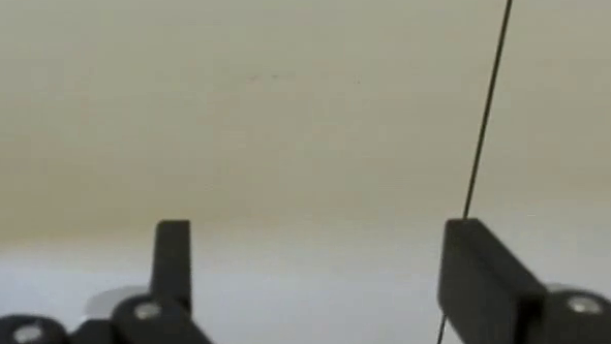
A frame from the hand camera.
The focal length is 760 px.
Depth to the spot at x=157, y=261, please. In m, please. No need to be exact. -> The camera is 0.14 meters from the spot at x=157, y=261.
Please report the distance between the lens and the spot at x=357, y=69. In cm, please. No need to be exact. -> 28 centimeters from the camera.
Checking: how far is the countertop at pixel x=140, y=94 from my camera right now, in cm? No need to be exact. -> 27 centimeters.
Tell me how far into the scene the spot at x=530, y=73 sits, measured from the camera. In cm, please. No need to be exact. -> That's 30 centimeters.
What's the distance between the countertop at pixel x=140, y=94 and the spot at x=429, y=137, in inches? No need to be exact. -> Somewhere around 4 inches.
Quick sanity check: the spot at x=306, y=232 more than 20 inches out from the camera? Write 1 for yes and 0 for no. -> 0
